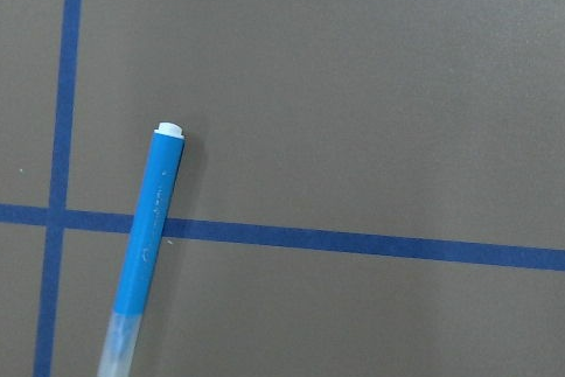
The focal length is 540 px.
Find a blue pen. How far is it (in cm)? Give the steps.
Position in the image: (168, 140)
Endpoints: (126, 251), (156, 258)
Span in pixels = √((156 − 126)² + (258 − 251)²) = 31 px
Physical span ≈ 1.5 cm
Distance from the camera = focal length × physical span ÷ span in pixels = 540 × 1.5 ÷ 31 = 26.1 cm
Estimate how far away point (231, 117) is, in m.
0.279
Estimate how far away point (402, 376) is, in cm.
26.3
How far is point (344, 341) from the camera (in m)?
0.267
